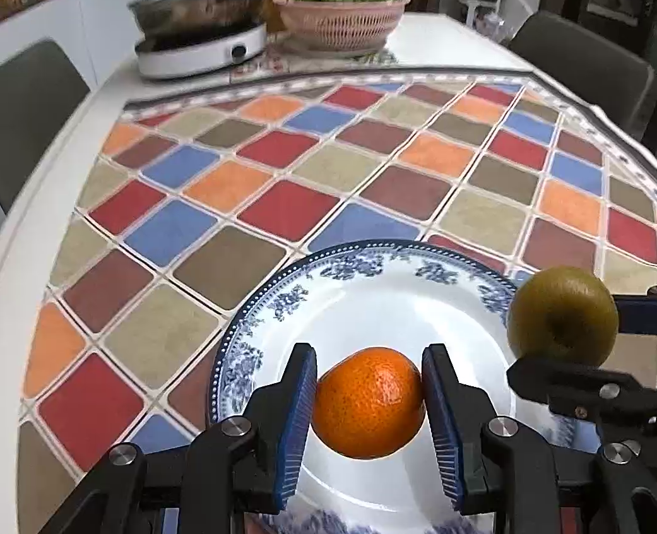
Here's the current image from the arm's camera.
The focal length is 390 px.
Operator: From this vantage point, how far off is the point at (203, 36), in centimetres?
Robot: 53 centimetres
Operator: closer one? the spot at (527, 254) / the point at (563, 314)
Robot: the point at (563, 314)
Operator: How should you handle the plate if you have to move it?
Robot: Grip it firmly by the rim and keep it level, setting it down gently since it could chip or break.
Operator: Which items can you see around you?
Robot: I can see an orange fruit, a greenish-brown fruit, a patterned plate, a pink basket, a metal pot on a white cooker, dark chairs and black grippers.
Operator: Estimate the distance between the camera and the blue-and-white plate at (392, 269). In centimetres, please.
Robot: 27 centimetres
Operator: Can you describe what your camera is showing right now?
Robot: My black gripper jaws are on either side of an orange citrus fruit above a blue-and-white plate, on a table with a colourful checkered covering, while another gripper at the right is by a round greenish-brown fruit.
